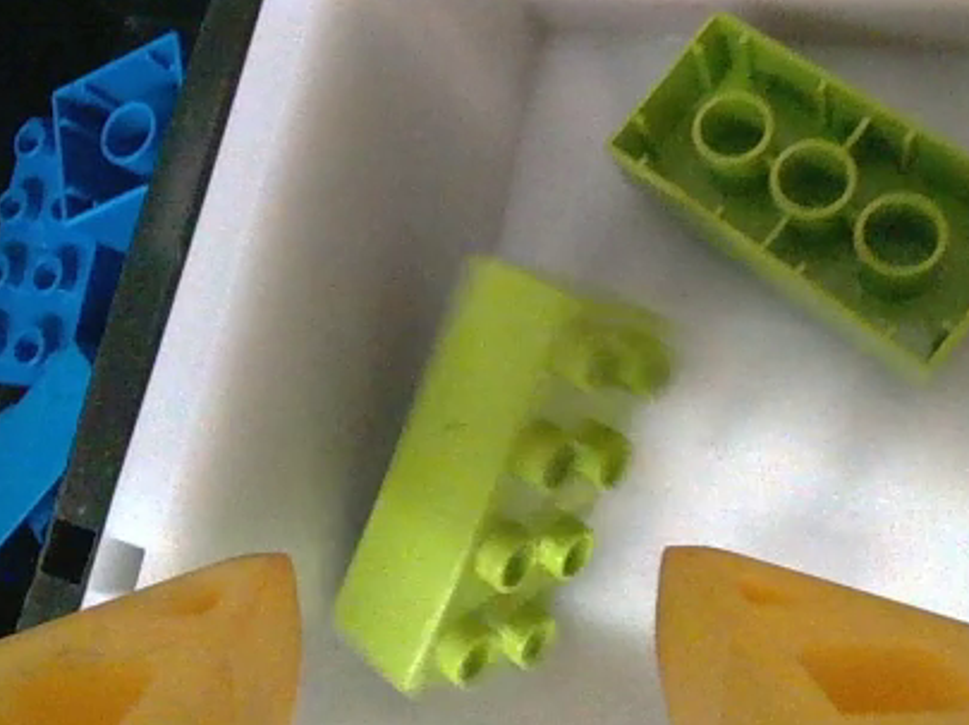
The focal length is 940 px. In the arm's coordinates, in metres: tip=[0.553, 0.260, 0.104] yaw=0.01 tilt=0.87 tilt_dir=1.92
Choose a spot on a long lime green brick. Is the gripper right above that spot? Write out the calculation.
Long lime green brick: at (510, 451)
Where the gripper would land: (643, 595)
Offset right in the picture ≈ -0.006 m
Offset up in the picture ≈ 0.019 m
Picture right, in the arm's axes = (cos(yaw), sin(yaw)) = (cos(0.01), sin(0.01)) = (1.000, 0.010)
Picture up, in the arm's axes = (-sin(yaw), cos(yaw)) = (-0.010, 1.000)
Move = offset right × picture right + offset up × picture up = -0.006 × (1.000, 0.010) + 0.019 × (-0.010, 1.000) = (-0.006, 0.019) m
Target = tip + move = (0.553, 0.260) + (-0.006, 0.019) = (0.547, 0.279) m
Length of the move = √((-0.006)² + 0.019²) = 0.01992 m
Lined up (within 0.02 m)? 0.01992 < 0.02, so yes
